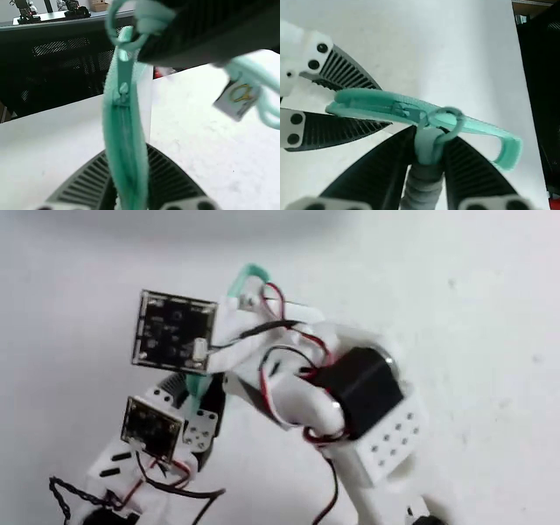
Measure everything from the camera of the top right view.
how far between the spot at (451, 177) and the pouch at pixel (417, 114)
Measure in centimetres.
5.1 centimetres
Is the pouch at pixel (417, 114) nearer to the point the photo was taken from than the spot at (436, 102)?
yes
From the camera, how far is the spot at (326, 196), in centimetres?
8.4 centimetres
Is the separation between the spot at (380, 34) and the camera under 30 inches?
yes
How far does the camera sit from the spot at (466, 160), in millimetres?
105 millimetres
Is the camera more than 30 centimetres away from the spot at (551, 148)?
yes
